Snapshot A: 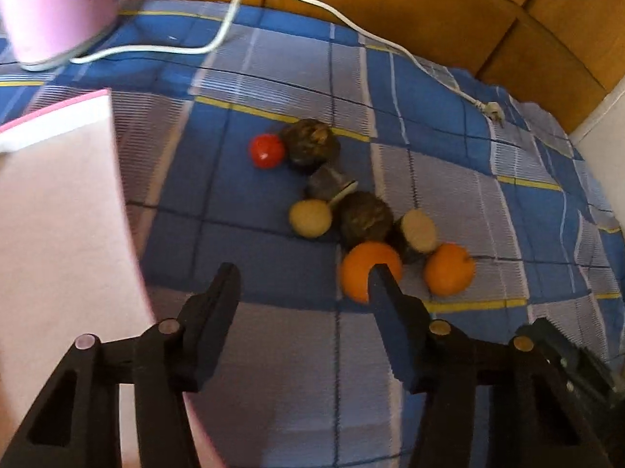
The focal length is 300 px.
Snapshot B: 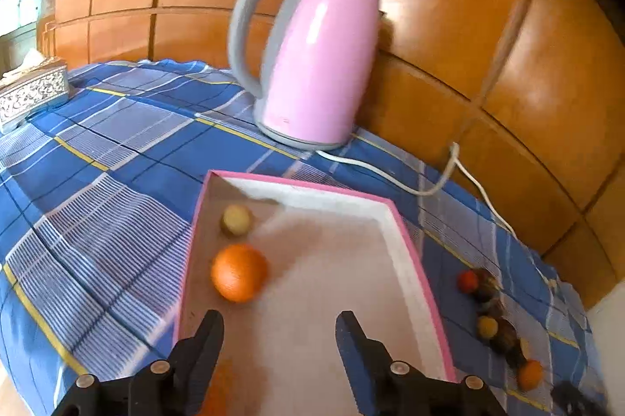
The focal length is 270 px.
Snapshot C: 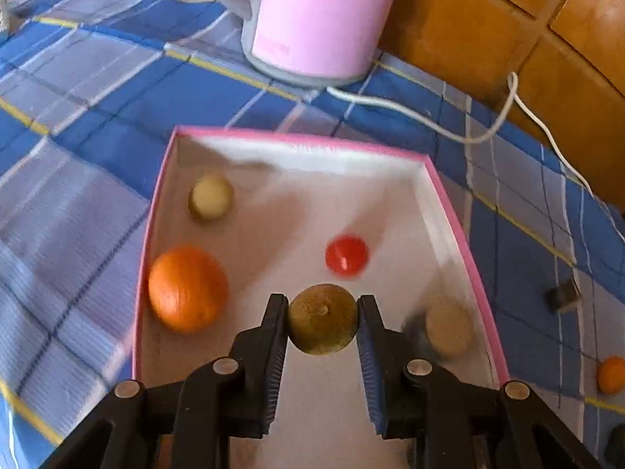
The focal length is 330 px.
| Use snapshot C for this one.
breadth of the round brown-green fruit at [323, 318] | 2.3cm |
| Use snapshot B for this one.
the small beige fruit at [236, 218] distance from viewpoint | 20.6cm |
